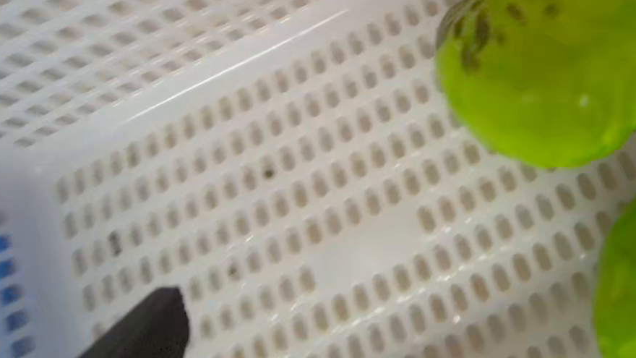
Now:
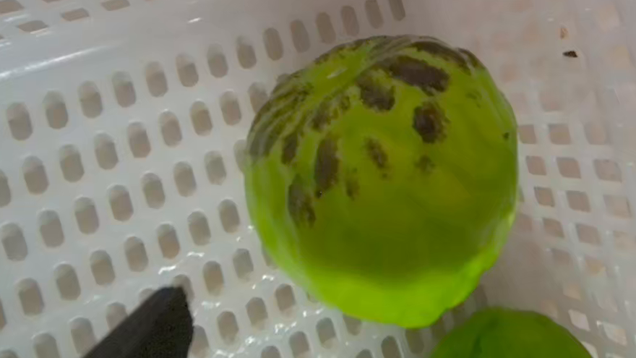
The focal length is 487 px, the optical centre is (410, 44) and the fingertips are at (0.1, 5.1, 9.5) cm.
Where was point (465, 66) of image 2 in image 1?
out of view
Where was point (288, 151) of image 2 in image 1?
[457, 31]
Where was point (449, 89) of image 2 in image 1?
out of view
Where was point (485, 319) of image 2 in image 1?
out of view
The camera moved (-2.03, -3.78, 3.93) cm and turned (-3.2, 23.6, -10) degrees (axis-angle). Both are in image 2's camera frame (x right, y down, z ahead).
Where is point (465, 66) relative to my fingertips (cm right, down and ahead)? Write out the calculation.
In image 1: out of view, so can't triangulate
Estimated depth ≈ 12.4 cm
Right of the camera = (x − centre x) × depth / focal length = (465 − 410) × 12.4 / 487 = 1.4 cm
Down from the camera = (y − centre y) × depth / focal length = (66 − 44) × 12.4 / 487 = 0.6 cm
From the fingertips = (right, down, depth) − fingertips = (1.4, 0.6, 12.4) − (0.1, 5.1, 9.5) = (1.3, -4.5, 2.9) cm
Is that point where the fingertips would close? no
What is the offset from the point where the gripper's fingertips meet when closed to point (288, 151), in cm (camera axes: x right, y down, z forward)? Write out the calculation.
In image 1: (457, 31)
Lens distortion: small
Corrected for the turn = (457, 31) rotated by (3.2, -23.6, 10) degrees = (256, -7)
Disparity in y = -7 − 151 = -158 px
Pixels from centre = -7 − 44 = -51 px
Depth = (focal length × move down − pixels from centre × move ahead) / disparity = (487 × (-3.78) − (-51) × 3.93) / (-158) = (-1840.86 − (-200.43)) / (-158) = -1640.43 / (-158) = 10.4 cm
Right of the camera ≈ -2.6 cm
Down from the camera ≈ 2.1 cm
From the fingertips = (right, down, depth) − fingertips = (-2.6, 2.1, 10.4) − (0.1, 5.1, 9.5) = (-2.7, -3.0, 0.9) cm
Is that point where the fingertips would close? no
